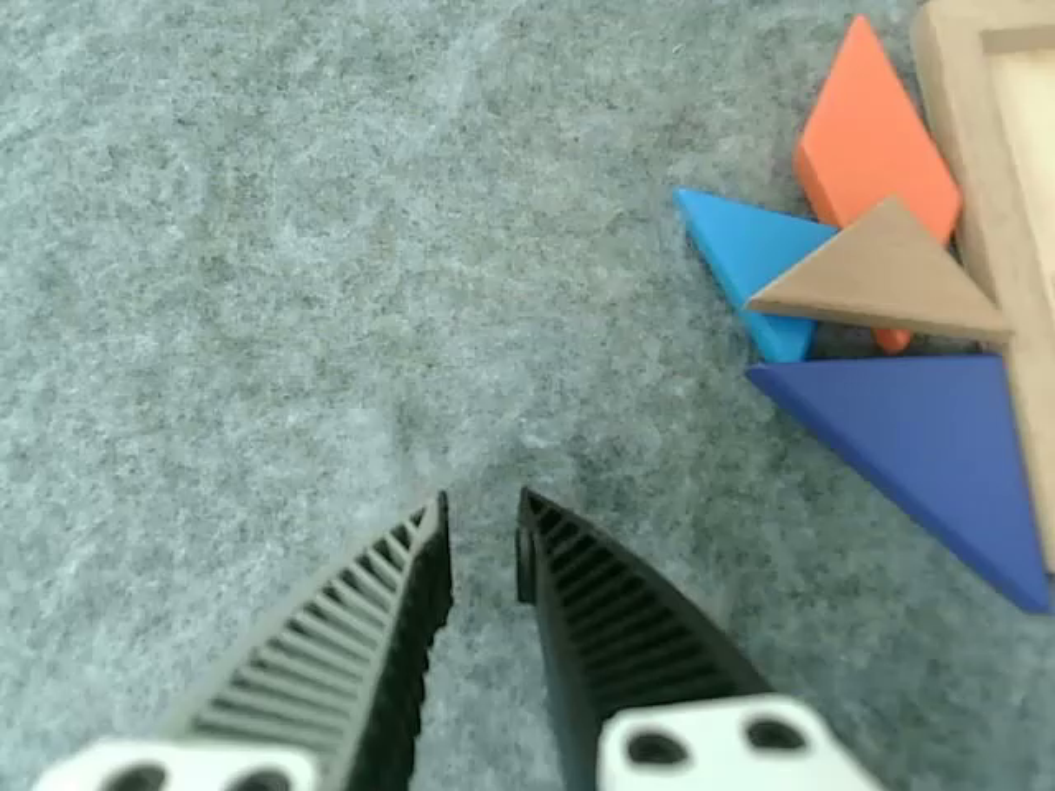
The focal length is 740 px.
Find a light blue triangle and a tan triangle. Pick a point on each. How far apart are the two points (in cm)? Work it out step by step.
Light blue triangle: at (742, 248), depth ≈ 15.2 cm
Tan triangle: at (882, 279), depth ≈ 14.4 cm
Offset in the image plane ≈ 2.6 cm
Depth offset = 15.2 - 14.4 = 0.8 cm
Total distance = sqrt(offset in the image plane^2 + depth offset^2) = sqrt(2.6^2 + 0.8^2) = 2.7 cm
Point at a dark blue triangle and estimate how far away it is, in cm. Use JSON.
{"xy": [925, 437], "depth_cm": 14.0}
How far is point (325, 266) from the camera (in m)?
0.17
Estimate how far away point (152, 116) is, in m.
0.18
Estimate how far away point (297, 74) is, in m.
0.18
